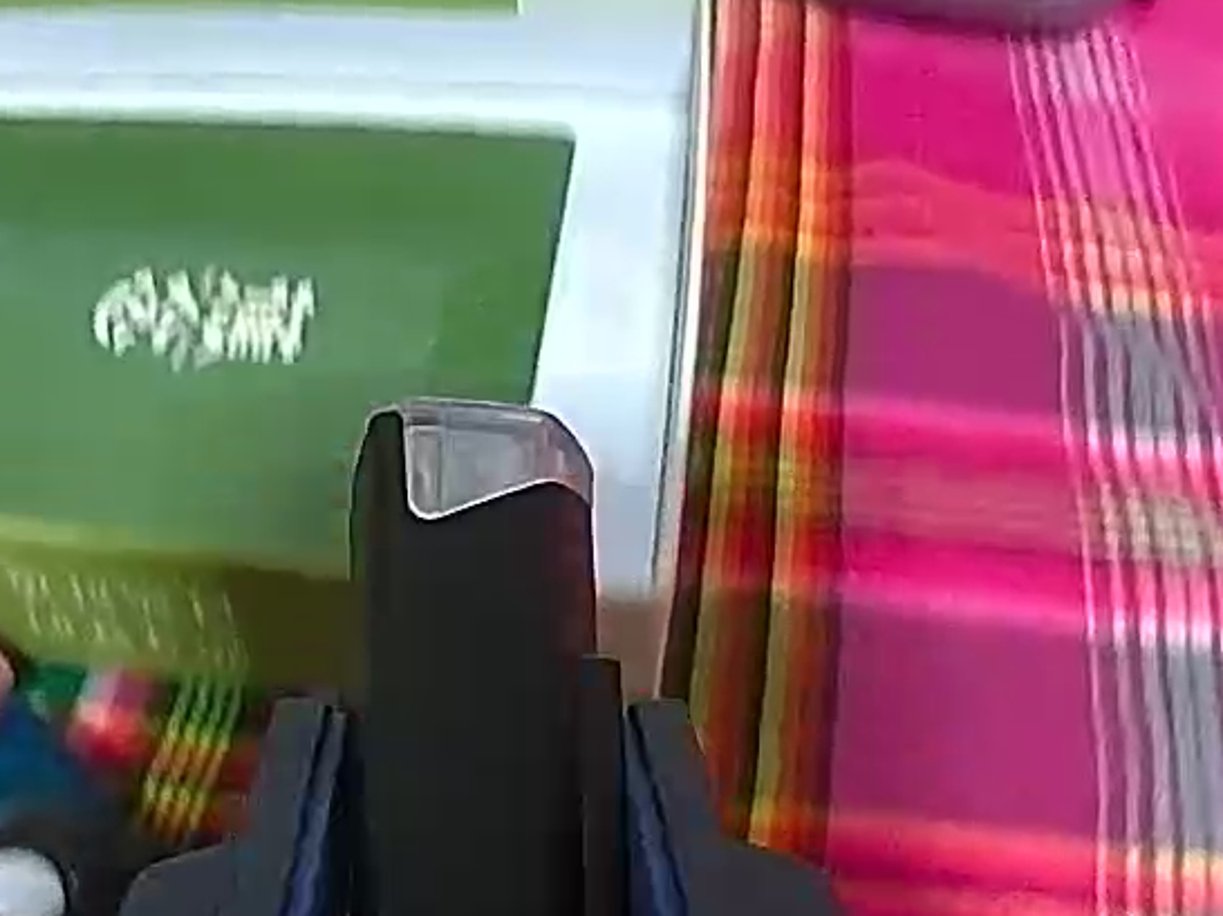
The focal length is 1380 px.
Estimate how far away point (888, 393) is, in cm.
22.2
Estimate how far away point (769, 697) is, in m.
0.185
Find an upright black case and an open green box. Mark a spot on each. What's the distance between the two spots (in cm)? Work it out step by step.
Upright black case: at (473, 778), depth: about 10.6 cm
Open green box: at (115, 294), depth: about 24.8 cm
Offset across the image: about 8.1 cm
Depth offset = 24.8 - 10.6 = 14.2 cm
Total distance = sqrt(offset across the image^2 + depth offset^2) = sqrt(8.1^2 + 14.2^2) = 16.3 cm
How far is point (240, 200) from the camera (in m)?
0.263
